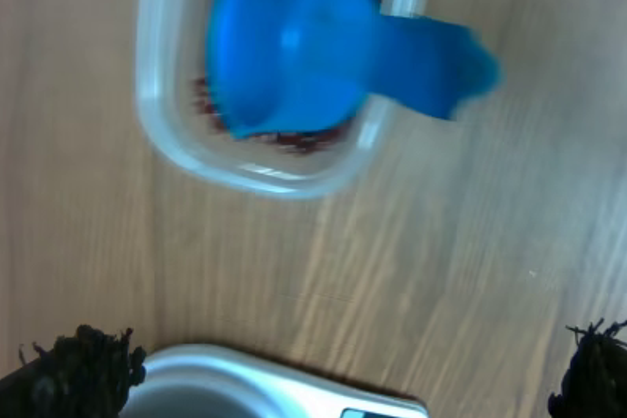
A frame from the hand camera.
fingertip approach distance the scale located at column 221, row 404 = 15.8cm.
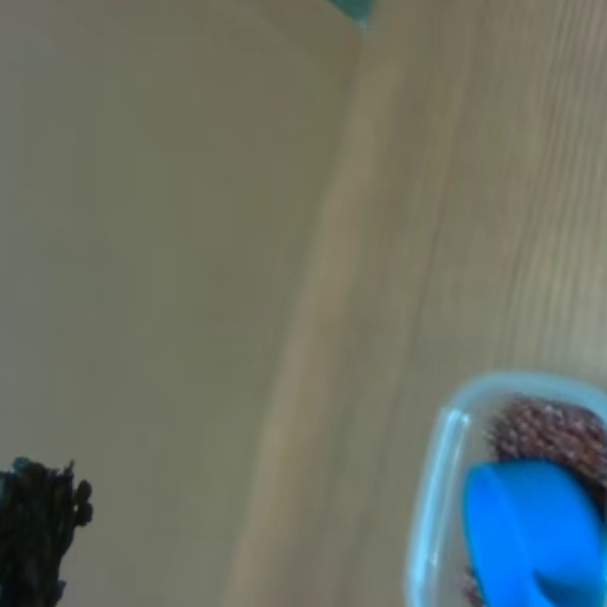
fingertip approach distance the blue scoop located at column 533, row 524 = 12.8cm.
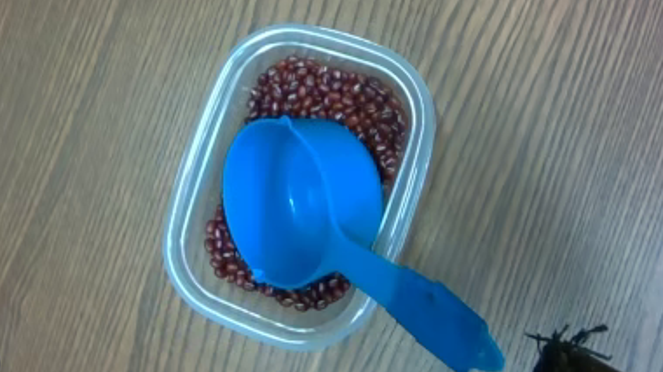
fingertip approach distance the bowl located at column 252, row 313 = 16.5cm.
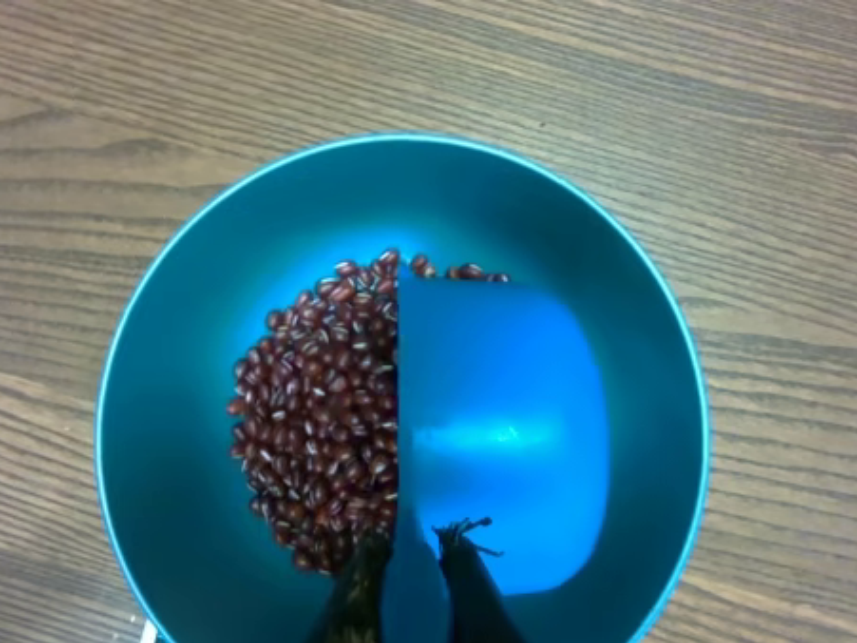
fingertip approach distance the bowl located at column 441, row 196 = 12.8cm.
